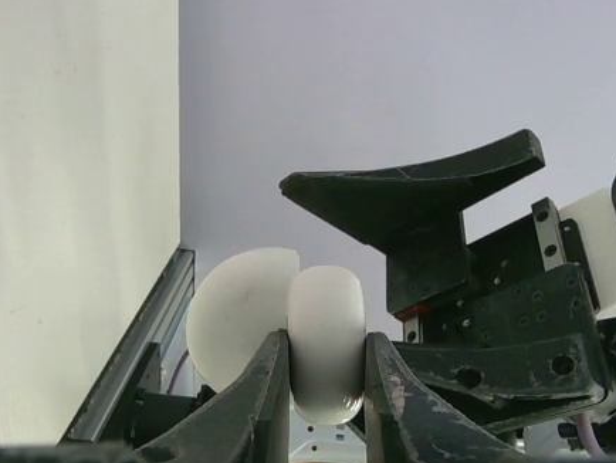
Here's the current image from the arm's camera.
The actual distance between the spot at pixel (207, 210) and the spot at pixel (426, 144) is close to 32.1 centimeters.
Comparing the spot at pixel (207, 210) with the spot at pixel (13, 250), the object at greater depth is the spot at pixel (207, 210).
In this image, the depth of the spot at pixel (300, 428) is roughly 51.7 centimeters.
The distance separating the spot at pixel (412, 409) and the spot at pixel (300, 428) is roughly 45.8 centimeters.
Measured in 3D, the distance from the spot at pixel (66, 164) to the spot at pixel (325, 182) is 20.9 centimeters.
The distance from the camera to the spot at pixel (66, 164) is 38.1 centimeters.
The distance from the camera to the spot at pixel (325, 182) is 26.3 centimeters.
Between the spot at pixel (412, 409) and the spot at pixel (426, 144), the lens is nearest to the spot at pixel (412, 409).
